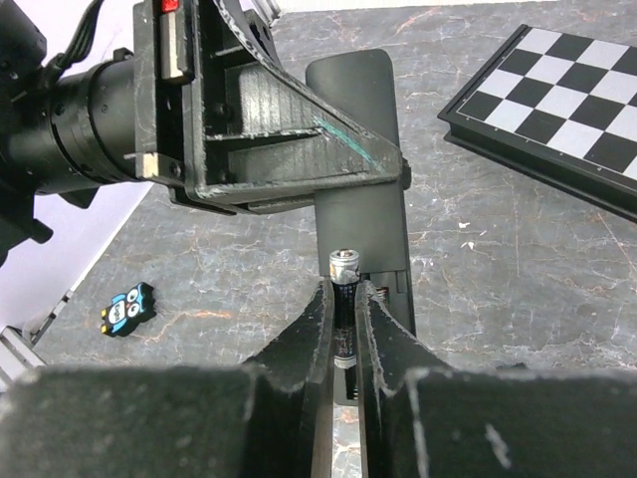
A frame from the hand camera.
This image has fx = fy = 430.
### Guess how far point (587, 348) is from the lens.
0.324 metres

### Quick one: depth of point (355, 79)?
0.180 metres

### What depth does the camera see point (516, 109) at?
0.425 metres

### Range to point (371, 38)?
0.658 metres

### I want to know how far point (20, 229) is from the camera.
0.249 metres

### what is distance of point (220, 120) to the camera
0.186 metres

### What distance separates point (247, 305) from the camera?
0.499 metres

